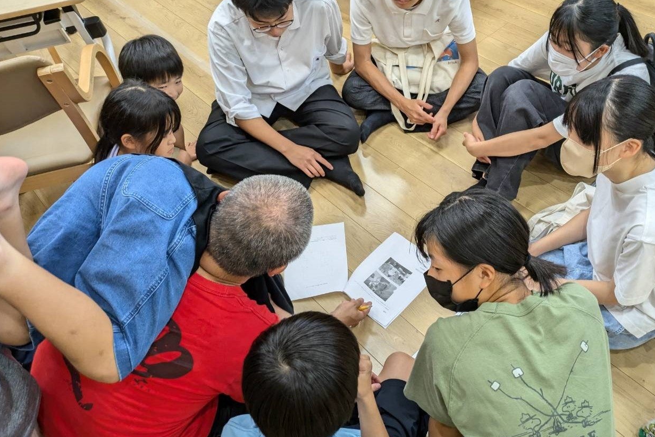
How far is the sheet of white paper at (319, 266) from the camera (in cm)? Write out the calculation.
Opposite edges: (315, 225), (315, 296)
True span ~ 26.6 cm
Span in the image = 296 - 225 = 71 px
Focal length ~ 520 px
Distance from the camera = focal length * true span / span in the image = 520 * 26.6 / 71 = 194.8 cm
